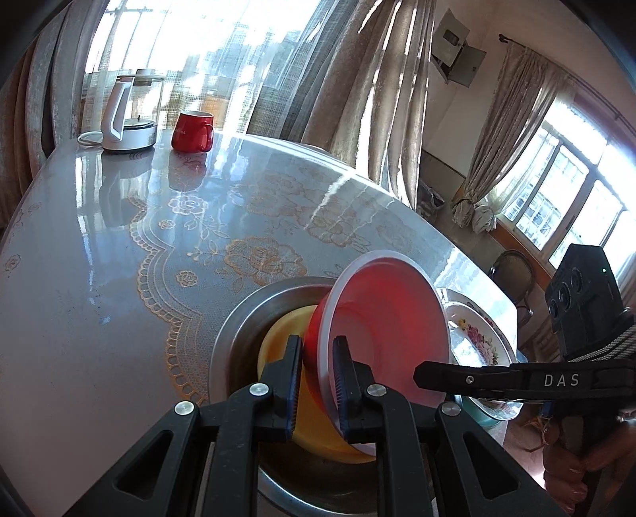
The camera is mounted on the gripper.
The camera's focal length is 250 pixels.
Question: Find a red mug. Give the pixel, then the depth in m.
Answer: x=193, y=131, 0.381 m

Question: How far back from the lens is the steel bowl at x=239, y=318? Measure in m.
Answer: 0.135

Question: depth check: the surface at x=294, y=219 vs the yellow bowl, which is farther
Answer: surface at x=294, y=219

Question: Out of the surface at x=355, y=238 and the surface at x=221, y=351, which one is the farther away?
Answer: surface at x=355, y=238

